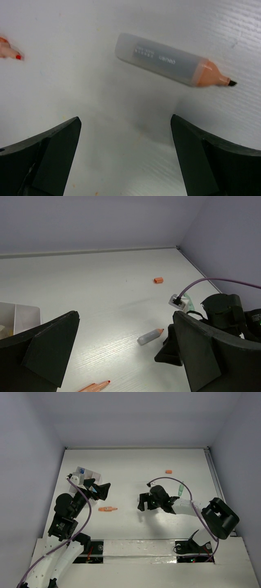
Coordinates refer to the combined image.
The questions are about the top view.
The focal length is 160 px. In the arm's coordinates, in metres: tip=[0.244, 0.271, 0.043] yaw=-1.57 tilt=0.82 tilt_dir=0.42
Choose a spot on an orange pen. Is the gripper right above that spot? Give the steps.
Orange pen: at (8, 51)
Going straight down, the gripper lands at: (133, 115)
Error right in the picture ≈ -0.170 m
Error up in the picture ≈ 0.075 m
Picture right, in the arm's axes = (cos(yaw), sin(yaw)) = (cos(-1.57), sin(-1.57)) = (0.001, -1.000)
Picture up, in the arm's axes = (-sin(yaw), cos(yaw)) = (1.000, 0.001)
Move = error right × picture right + error up × picture up = -0.170 × (0.001, -1.000) + 0.075 × (1.000, 0.001) = (0.075, 0.170) m
New position = tip + move = (0.244, 0.271) + (0.075, 0.170) = (0.319, 0.441) m
Distance to move = √(0.075² + 0.170²) = 0.186 m
Lined up (within 0.02 m)? 0.186 ≥ 0.02, so no
